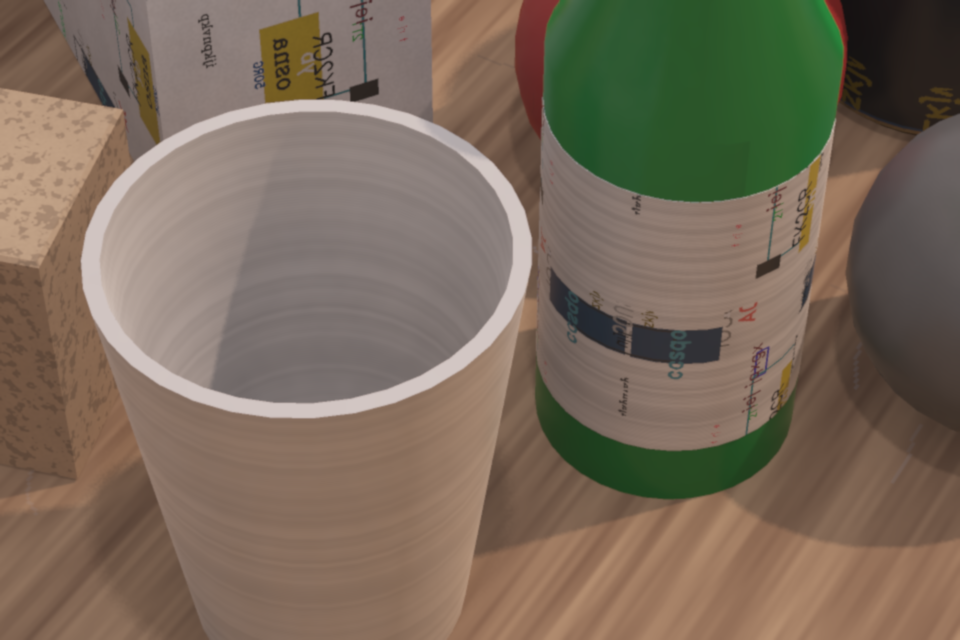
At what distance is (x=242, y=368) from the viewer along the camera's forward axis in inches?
17.90

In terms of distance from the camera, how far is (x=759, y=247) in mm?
434

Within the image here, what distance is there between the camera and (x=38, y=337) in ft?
1.490

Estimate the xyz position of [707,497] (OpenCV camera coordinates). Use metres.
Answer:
(0.045, 0.035, 0.481)

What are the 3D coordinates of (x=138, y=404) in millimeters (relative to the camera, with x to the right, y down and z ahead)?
(-55, 14, 394)

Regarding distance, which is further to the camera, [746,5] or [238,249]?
[238,249]

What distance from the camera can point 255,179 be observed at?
0.431m

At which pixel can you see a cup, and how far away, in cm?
(314, 311), 45.2 cm

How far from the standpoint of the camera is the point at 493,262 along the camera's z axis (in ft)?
1.368

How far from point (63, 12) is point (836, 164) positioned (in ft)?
0.597

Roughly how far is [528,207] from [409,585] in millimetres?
135

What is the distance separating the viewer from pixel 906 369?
464 mm

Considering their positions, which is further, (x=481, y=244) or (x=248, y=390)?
(x=248, y=390)

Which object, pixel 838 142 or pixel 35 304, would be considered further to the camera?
pixel 838 142

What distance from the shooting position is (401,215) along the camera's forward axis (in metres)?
0.434

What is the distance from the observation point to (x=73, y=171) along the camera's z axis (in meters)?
0.456

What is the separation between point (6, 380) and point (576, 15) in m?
0.133

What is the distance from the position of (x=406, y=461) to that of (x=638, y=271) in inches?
2.64
